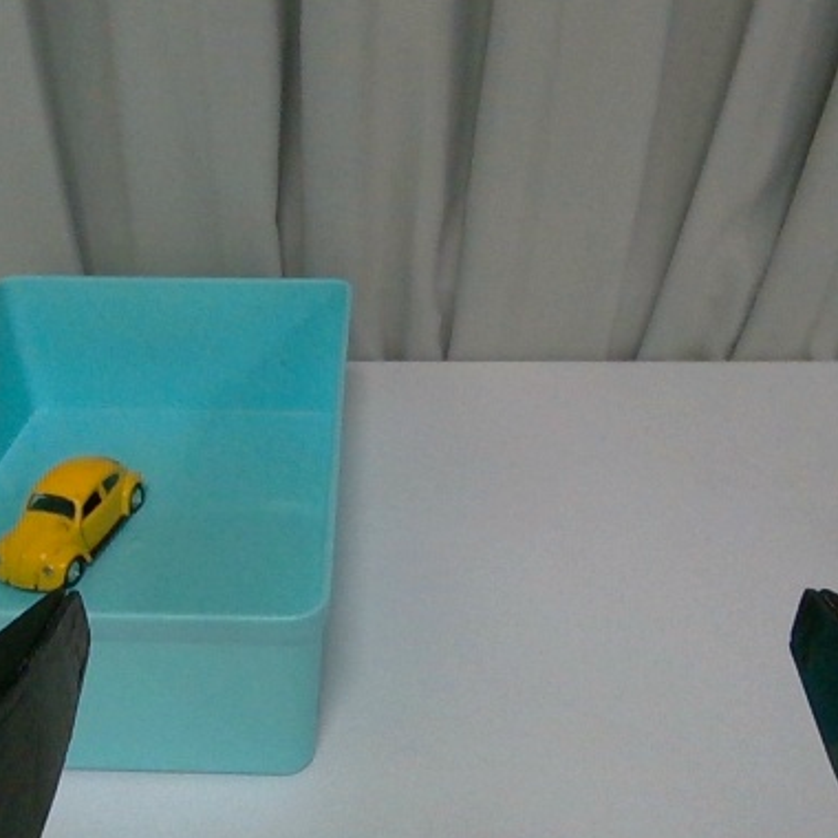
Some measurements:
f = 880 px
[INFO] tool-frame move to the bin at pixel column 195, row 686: Left 66 mm / down 187 mm / forward 159 mm
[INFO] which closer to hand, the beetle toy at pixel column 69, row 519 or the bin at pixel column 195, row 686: The bin
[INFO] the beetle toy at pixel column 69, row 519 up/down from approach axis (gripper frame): Down 206 mm
